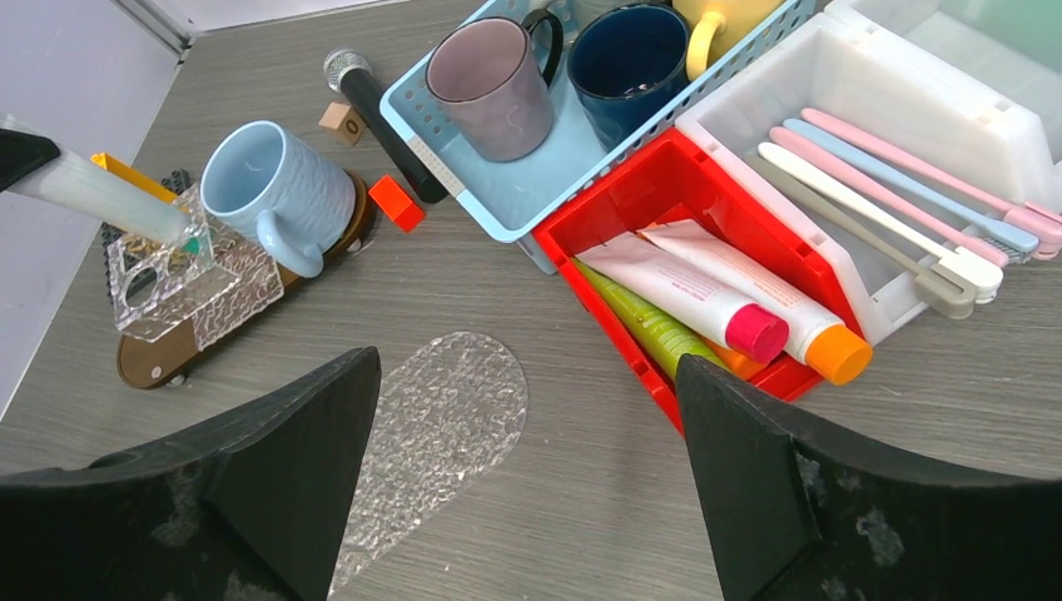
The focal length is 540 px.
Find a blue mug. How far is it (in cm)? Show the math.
Position in the image: (278, 193)
Opposite edges: (217, 149), (340, 236)
Size in pixels = √((340 − 217)² + (236 − 149)²) = 151 px
Actual size ≈ 12.6 cm
Depth = focal length × actual size / size in pixels = 540 × 12.6 / 151 = 45.1 cm
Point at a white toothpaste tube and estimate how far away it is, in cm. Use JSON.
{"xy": [720, 313], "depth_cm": 29.2}
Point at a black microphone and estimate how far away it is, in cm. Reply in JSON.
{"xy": [348, 71], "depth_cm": 55.8}
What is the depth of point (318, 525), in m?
0.111
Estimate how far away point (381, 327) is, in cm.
47.5
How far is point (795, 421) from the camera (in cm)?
9.3
